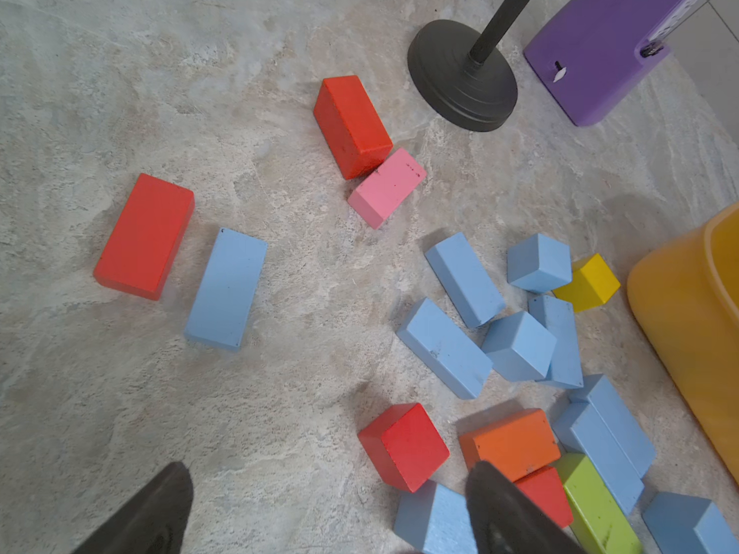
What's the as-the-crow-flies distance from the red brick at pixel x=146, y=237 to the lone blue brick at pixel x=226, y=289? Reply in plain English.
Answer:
The distance of the red brick at pixel x=146, y=237 from the lone blue brick at pixel x=226, y=289 is about 1.8 inches.
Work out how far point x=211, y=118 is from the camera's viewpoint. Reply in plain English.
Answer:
In this image, the depth of point x=211, y=118 is roughly 8.3 inches.
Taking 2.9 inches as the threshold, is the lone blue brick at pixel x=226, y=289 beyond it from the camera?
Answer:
yes
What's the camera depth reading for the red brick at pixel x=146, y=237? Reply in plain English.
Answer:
The red brick at pixel x=146, y=237 is at a depth of 6.2 inches.
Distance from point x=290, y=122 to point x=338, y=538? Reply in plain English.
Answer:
The distance of point x=338, y=538 from point x=290, y=122 is about 9.4 inches.
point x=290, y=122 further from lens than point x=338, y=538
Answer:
yes
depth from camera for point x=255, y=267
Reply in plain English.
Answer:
By my estimate, point x=255, y=267 is 7.0 inches from the camera.
